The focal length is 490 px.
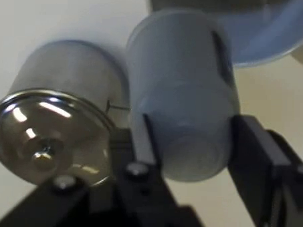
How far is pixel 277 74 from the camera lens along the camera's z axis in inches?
14.30

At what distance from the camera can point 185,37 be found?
0.632 ft

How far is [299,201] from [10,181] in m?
0.39

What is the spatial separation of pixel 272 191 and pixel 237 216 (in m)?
0.33

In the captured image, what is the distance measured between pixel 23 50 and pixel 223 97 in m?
0.23

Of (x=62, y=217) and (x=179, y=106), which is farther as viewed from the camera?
(x=179, y=106)

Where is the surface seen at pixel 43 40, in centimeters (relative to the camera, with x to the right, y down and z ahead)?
(-8.1, -5.5, 36.0)

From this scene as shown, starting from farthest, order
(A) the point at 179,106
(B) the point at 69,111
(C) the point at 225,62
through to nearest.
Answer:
(B) the point at 69,111 → (C) the point at 225,62 → (A) the point at 179,106

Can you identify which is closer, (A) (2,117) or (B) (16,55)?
(A) (2,117)

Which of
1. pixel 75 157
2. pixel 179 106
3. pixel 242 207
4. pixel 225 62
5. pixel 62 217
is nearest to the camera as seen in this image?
pixel 62 217

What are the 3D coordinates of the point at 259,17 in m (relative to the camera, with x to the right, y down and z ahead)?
(0.056, -0.050, 0.262)

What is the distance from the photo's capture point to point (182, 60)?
18.1 centimetres

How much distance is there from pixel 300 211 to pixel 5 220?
0.07m

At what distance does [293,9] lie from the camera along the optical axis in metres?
0.25

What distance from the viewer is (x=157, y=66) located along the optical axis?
0.595 ft

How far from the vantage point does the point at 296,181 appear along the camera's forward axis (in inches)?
5.16

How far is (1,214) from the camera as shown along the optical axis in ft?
1.65

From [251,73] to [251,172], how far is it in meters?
0.22

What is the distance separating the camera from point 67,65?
0.33 m

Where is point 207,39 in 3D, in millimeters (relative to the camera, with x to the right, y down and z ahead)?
(21, -29, 195)

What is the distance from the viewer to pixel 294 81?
0.36 metres

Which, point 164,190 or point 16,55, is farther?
point 16,55

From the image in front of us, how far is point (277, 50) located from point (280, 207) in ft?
0.40
